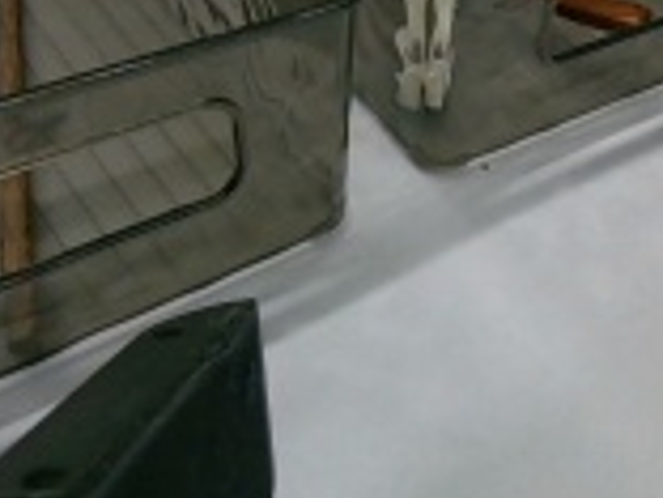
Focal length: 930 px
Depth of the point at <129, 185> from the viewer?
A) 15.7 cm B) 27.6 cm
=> B) 27.6 cm
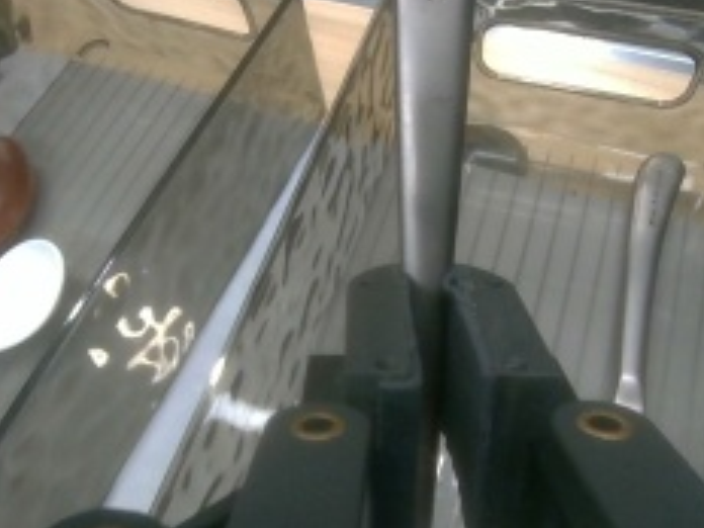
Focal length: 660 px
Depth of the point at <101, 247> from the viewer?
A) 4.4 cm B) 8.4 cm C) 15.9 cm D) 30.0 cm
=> D) 30.0 cm
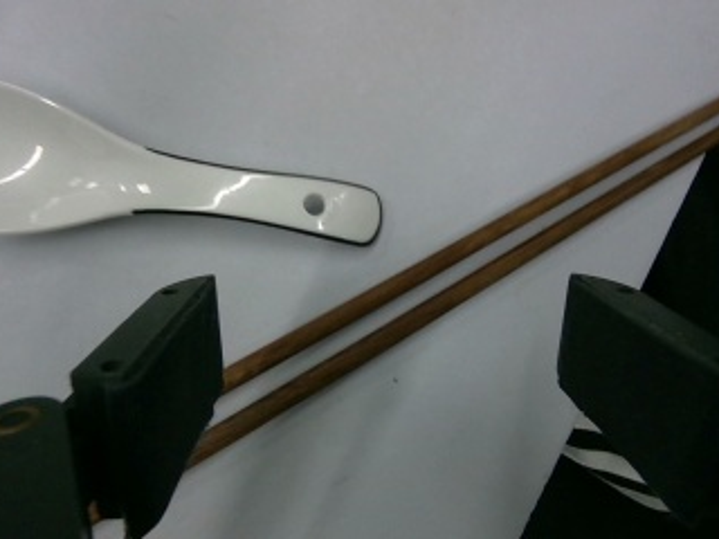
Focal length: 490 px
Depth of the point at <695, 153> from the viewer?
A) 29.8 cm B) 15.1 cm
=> B) 15.1 cm
